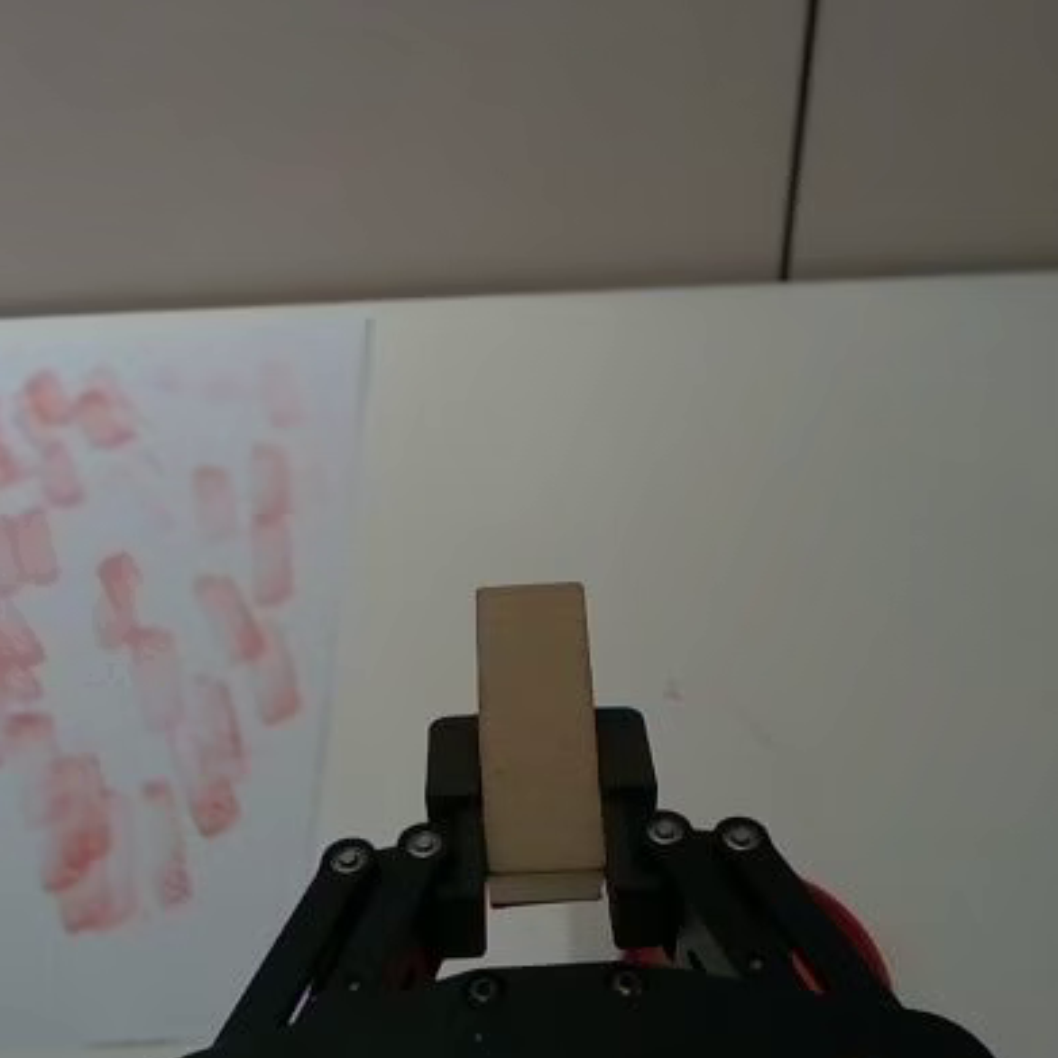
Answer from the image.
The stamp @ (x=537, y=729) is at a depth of 165 millimetres.
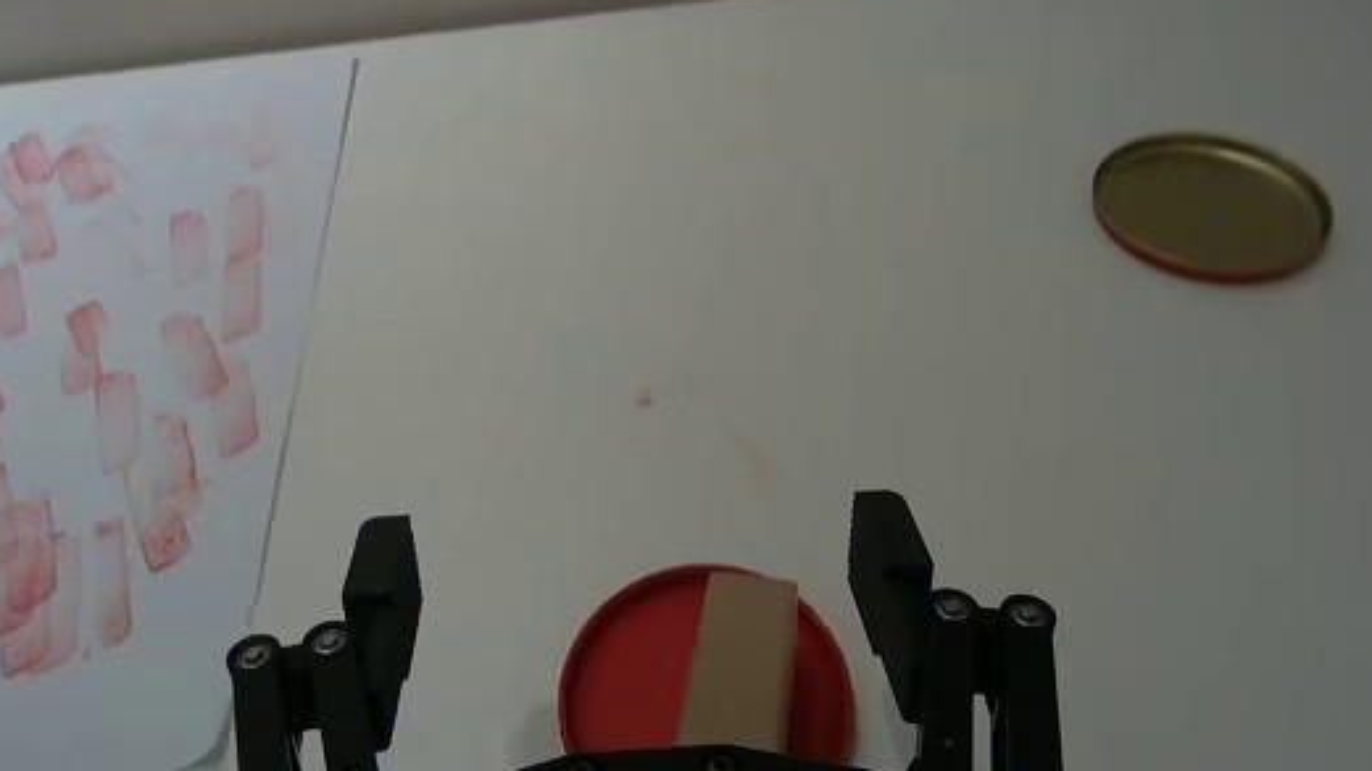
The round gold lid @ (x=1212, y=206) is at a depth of 321 millimetres.
